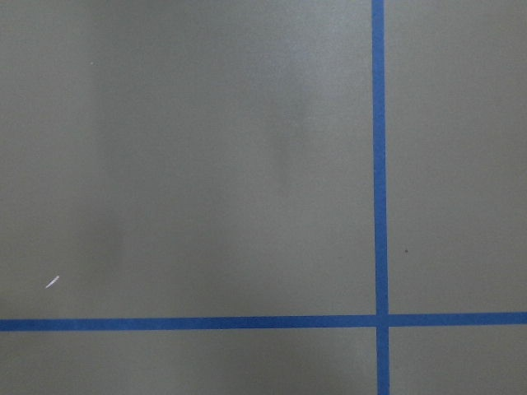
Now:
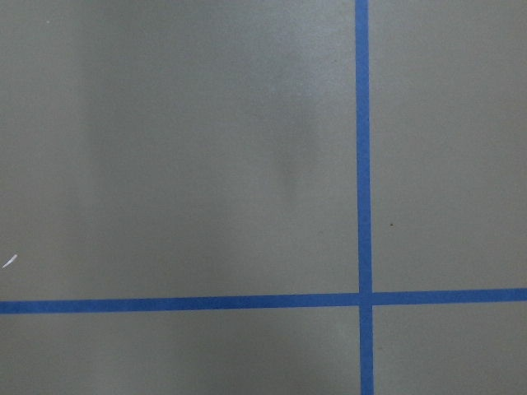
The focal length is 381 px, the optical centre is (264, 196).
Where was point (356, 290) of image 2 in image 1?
[374, 312]
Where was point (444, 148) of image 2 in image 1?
[455, 180]
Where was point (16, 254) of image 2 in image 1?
[58, 276]
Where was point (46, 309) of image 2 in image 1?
[85, 326]
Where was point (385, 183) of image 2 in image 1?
[400, 213]
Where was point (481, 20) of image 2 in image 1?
[488, 63]
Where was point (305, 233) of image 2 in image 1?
[326, 258]
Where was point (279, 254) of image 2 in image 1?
[302, 278]
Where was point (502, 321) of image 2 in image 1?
[511, 342]
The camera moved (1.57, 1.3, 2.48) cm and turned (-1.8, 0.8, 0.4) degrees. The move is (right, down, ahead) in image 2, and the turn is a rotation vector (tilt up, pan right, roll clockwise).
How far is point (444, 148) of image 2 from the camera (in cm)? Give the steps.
Same point in image 1: (455, 180)
Lens distortion: small
Corrected for the turn = (455, 180) rotated by (1.8, -0.8, -0.4) degrees = (449, 167)
Disparity in y = 167 - 148 = 19 px
Pixels from centre = 167 - 196 = -29 px
Depth = (focal length * move down - pixels from centre * move ahead) / disparity = (381 * 1.3 - (-29) * 2.48) / 19 = (495.3 - (-71.92)) / 19 = 567.22 / 19 = 29.9 cm
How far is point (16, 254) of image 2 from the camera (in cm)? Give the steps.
Same point in image 1: (58, 276)
Lens distortion: small
Corrected for the turn = (58, 276) rotated by (1.8, -0.8, -0.4) degrees = (53, 266)
Disparity in x = 53 - 16 = 37 px
Pixels from centre = 53 - 264 = -211 px
Depth = (focal length * move right - pixels from centre * move ahead) / disparity = (381 * 1.57 - (-211) * 2.48) / 37 = (598.17 - (-523.28)) / 37 = 1121.45 / 37 = 30.3 cm
